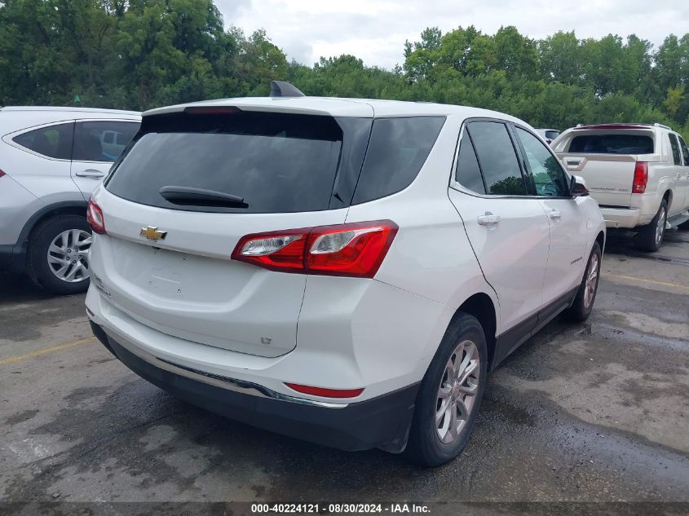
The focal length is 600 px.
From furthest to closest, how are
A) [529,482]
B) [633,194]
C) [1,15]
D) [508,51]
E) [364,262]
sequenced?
[508,51]
[1,15]
[633,194]
[529,482]
[364,262]

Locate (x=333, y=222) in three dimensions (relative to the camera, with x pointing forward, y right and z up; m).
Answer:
(2.35, -0.04, 0.14)

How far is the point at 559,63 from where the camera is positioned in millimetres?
72688

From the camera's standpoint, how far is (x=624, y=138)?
9.29 m

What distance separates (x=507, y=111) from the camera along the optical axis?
40062mm

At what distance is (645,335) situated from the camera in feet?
17.1

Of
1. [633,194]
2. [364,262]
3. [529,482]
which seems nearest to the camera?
[364,262]

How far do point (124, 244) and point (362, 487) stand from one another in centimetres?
163

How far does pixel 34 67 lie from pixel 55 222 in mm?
39406

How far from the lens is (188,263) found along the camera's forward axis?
2592 mm

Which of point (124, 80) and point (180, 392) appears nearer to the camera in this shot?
point (180, 392)

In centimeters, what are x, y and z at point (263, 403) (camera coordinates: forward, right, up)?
(244, -33, -59)

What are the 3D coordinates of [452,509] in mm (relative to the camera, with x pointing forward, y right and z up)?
(2676, 483, -1118)

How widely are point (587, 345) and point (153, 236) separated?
3.73m

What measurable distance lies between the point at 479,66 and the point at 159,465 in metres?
65.3

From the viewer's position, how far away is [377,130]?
2.69m

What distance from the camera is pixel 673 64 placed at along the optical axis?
228 feet

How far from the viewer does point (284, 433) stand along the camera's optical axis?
2.49 metres

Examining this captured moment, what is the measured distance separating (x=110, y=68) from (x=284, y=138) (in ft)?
143

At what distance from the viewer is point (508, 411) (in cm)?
367

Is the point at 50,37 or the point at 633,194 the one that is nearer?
the point at 633,194

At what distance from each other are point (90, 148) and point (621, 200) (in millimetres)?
6996

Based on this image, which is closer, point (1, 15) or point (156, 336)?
point (156, 336)
